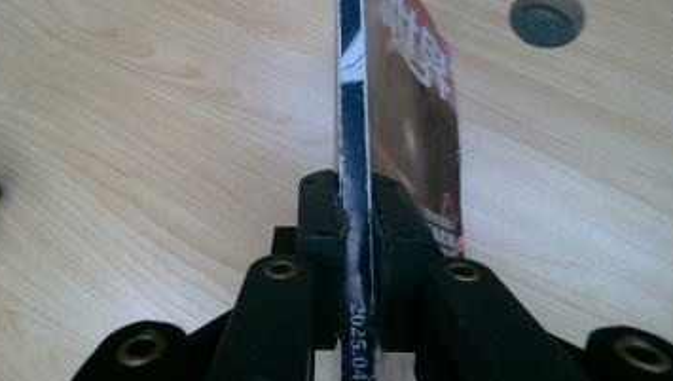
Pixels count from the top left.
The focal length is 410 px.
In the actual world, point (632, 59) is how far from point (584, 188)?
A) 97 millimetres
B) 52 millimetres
A
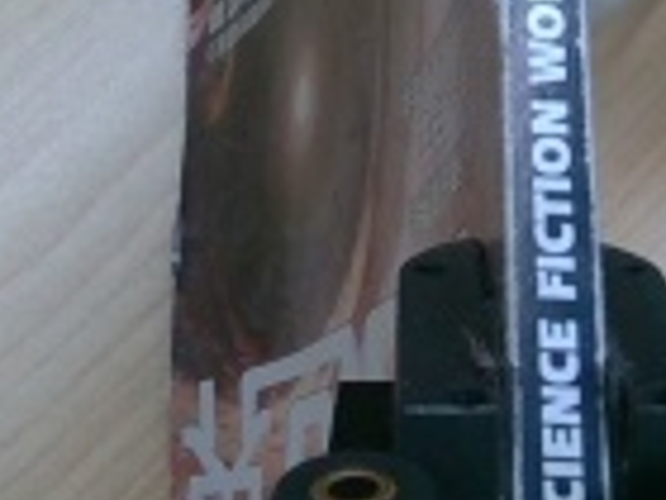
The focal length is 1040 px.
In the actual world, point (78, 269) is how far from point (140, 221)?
19 millimetres.
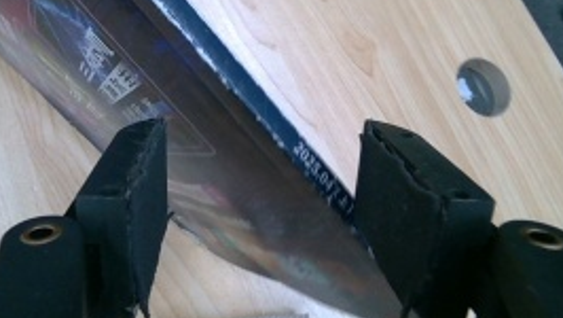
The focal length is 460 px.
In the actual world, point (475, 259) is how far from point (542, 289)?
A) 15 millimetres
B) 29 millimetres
A
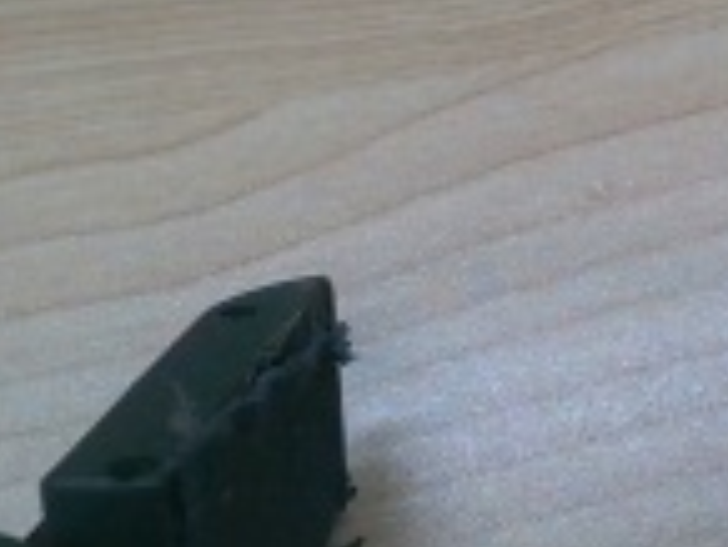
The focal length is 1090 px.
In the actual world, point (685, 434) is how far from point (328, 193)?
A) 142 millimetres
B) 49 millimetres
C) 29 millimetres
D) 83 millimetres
B
